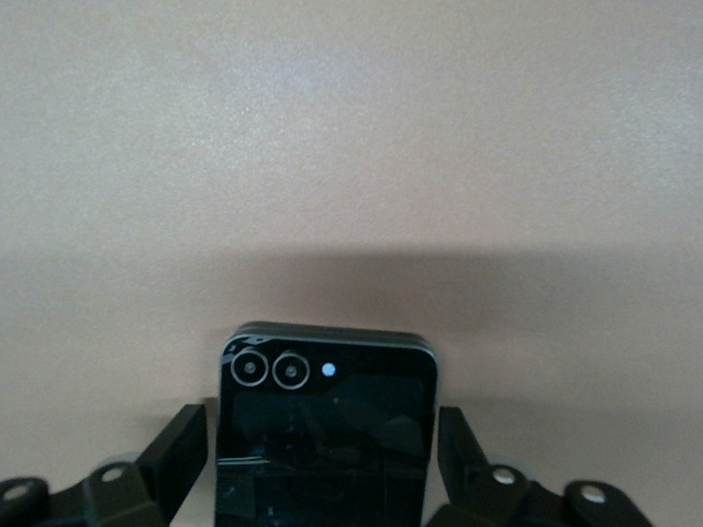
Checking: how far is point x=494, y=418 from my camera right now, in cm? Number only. 15.6
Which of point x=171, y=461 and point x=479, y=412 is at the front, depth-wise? point x=171, y=461
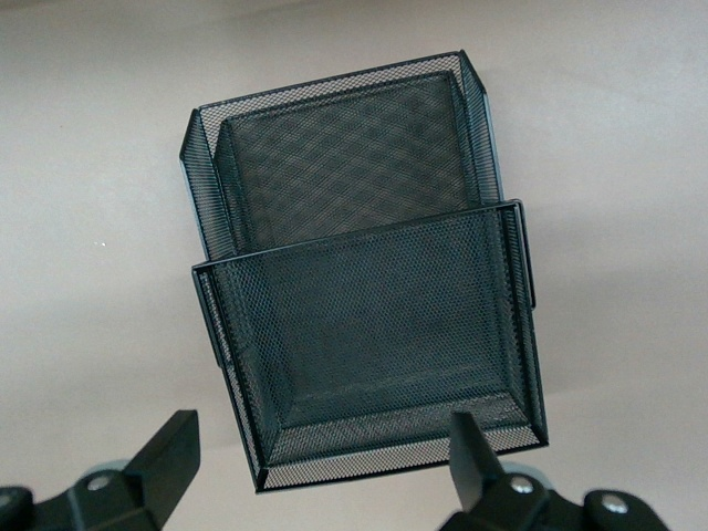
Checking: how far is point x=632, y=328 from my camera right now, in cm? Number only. 47.4
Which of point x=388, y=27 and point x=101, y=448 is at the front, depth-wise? point x=388, y=27
